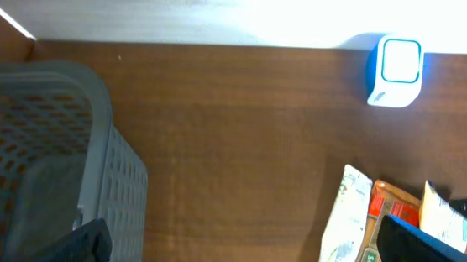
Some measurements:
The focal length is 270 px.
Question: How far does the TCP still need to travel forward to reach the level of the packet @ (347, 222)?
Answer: Approximately 290 millimeters.

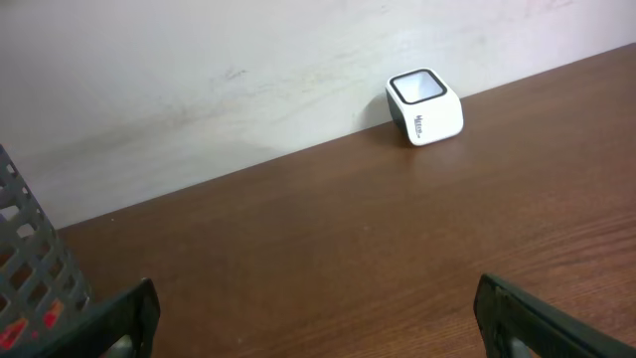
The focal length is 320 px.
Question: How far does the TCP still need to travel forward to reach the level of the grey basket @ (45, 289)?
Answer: Approximately 145 millimeters.

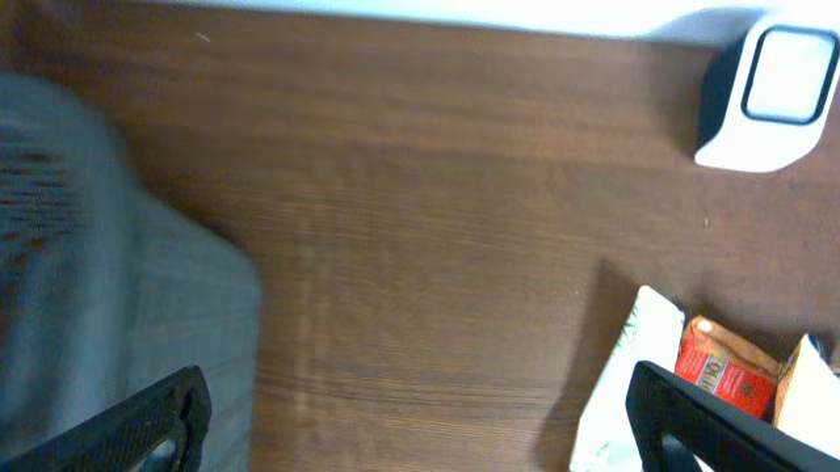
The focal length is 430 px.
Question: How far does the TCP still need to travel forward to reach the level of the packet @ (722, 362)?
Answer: Approximately 235 millimeters.

